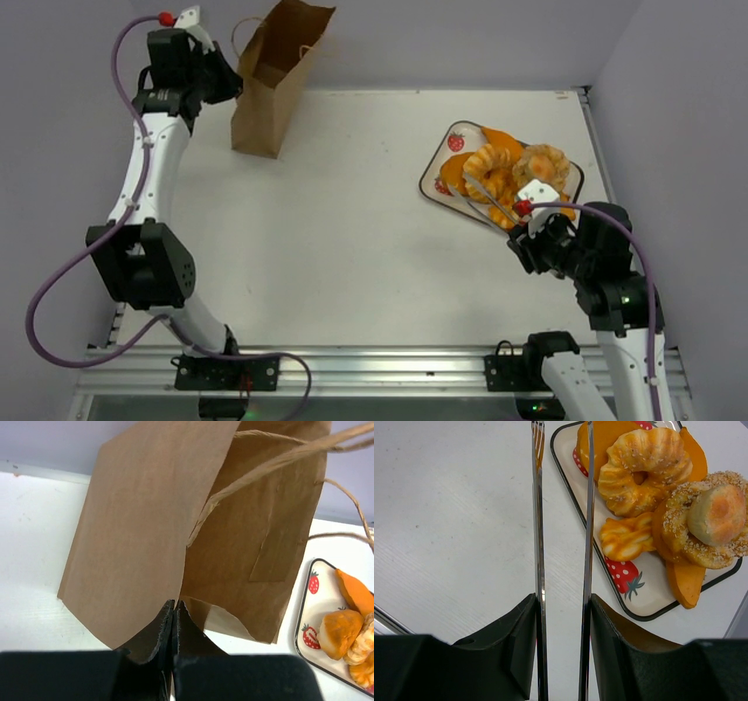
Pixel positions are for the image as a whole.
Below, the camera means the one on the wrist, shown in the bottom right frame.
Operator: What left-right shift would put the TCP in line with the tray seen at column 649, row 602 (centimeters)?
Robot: right by 14.0 cm
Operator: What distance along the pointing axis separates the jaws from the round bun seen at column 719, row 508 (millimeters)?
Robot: approx. 103 mm
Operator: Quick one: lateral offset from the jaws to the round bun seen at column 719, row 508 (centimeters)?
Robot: right by 15.2 cm
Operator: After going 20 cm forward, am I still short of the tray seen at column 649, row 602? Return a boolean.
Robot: false
